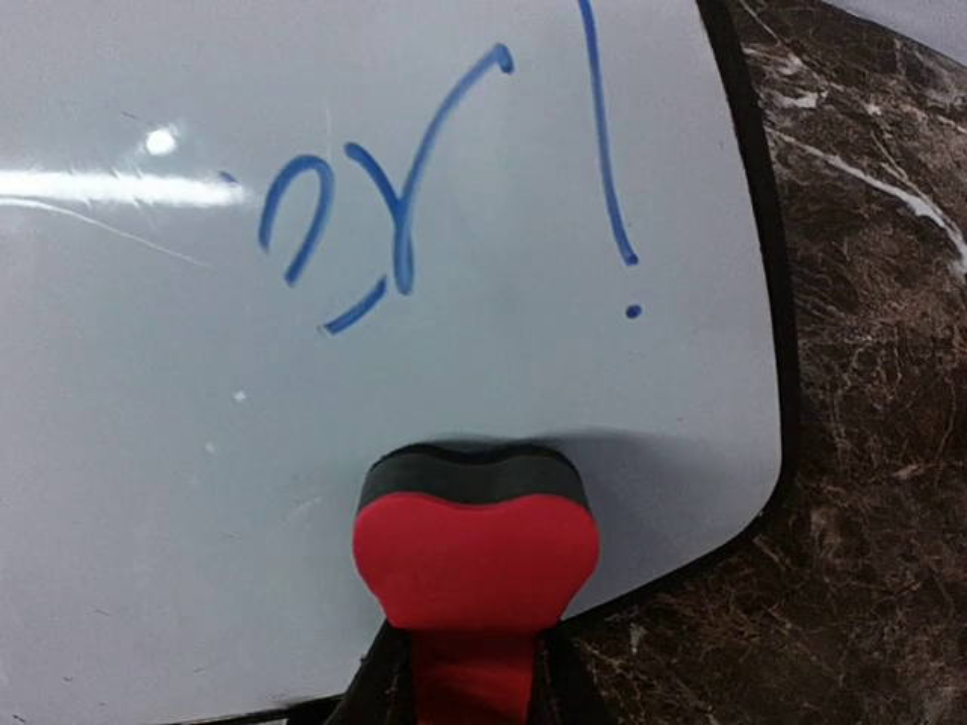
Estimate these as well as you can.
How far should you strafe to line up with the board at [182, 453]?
left by 0.053 m

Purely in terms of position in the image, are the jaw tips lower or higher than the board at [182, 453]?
lower

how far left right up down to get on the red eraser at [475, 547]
right by 0.000 m, then up by 0.029 m

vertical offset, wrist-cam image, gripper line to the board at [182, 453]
up by 0.036 m

